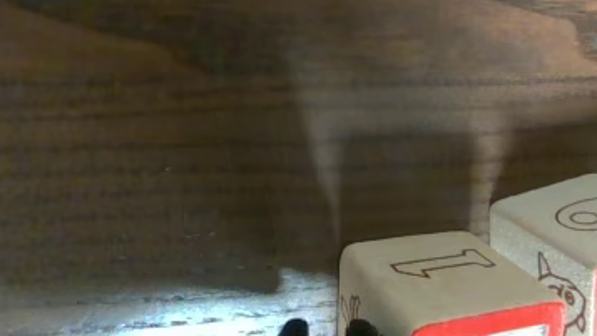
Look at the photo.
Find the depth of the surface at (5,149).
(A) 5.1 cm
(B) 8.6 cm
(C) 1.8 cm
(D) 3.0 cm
B
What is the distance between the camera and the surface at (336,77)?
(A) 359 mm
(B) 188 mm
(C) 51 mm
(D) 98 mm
D
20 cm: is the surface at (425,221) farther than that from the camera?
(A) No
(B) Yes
A
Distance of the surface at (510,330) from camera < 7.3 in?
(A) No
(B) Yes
B
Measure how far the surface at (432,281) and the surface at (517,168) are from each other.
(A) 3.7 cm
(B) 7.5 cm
A
